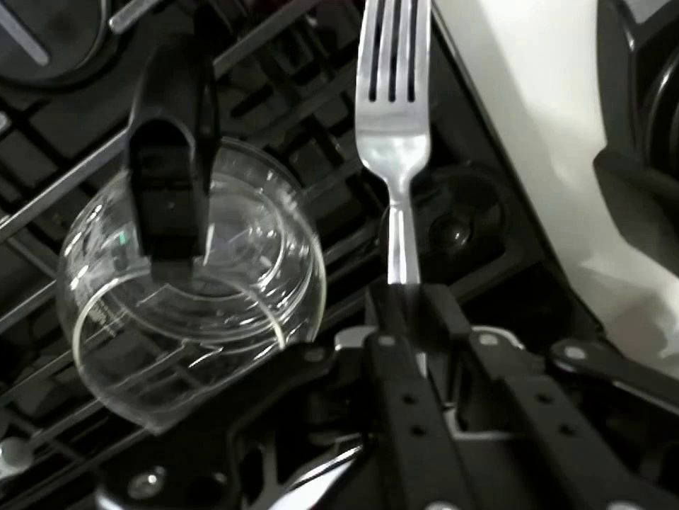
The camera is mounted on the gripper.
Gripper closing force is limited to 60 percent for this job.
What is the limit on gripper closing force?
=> The gripper closing force is limited to 60 percent.
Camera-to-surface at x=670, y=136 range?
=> 39.2 cm
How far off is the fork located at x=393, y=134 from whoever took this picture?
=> 18.4 cm
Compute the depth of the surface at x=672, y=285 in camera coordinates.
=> 51.3 cm
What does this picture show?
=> A robot gripper holds a metal fork above a dark rack, with a clear glass pot with a black handle beside it.
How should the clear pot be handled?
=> Lift it gently by its black handle and avoid knocking the glass.
